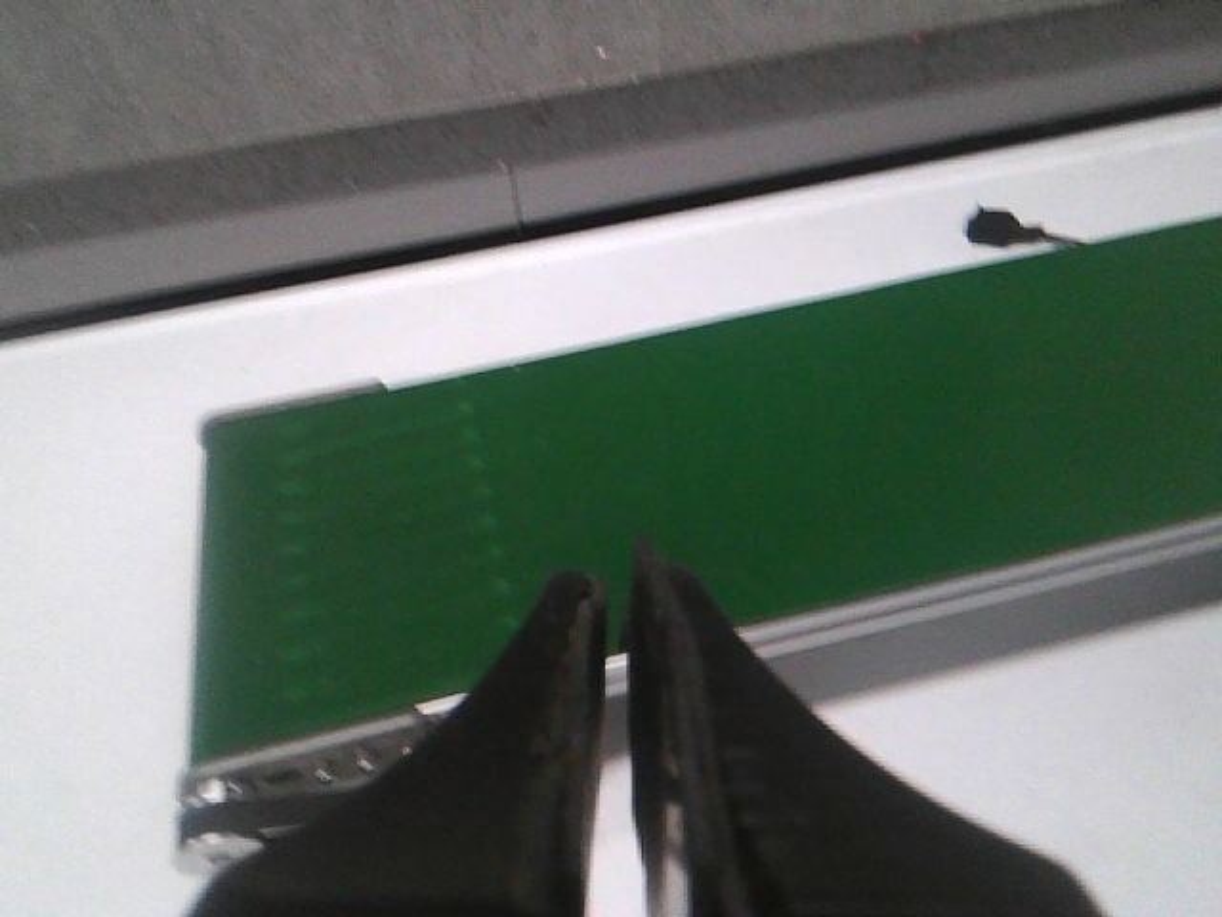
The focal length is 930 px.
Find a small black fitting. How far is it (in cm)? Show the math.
Location: (993, 230)
Endpoints: (967, 224), (1075, 236)
Span in the image = sqrt((1075 - 967)^2 + (236 - 224)^2) = 109 px
Actual span: about 6.6 cm
Depth = focal length * actual span / span in the image = 930 * 6.6 / 109 = 56.3 cm
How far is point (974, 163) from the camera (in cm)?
61.6
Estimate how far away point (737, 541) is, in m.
0.351
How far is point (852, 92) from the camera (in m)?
0.561
